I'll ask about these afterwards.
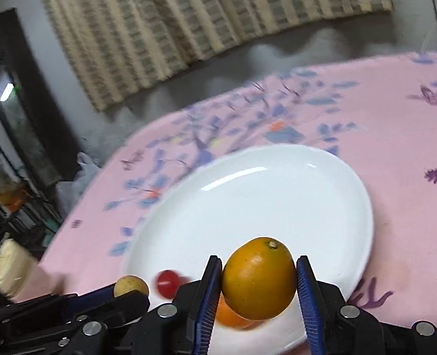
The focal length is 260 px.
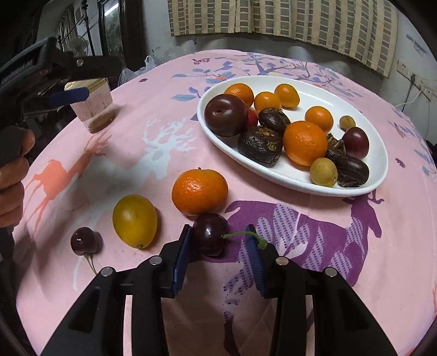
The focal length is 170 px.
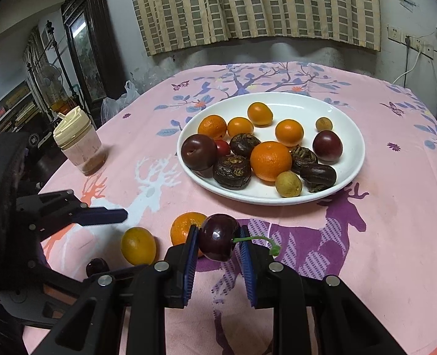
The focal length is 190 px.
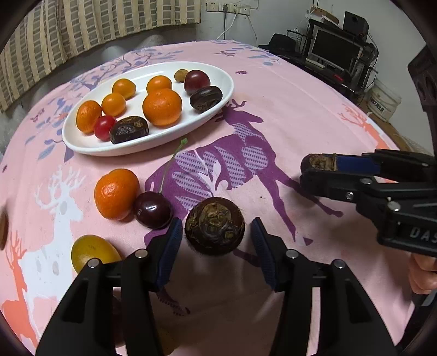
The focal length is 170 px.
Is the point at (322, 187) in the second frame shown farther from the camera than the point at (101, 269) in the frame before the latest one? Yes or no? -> no
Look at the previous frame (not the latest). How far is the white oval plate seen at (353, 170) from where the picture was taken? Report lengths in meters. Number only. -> 0.158
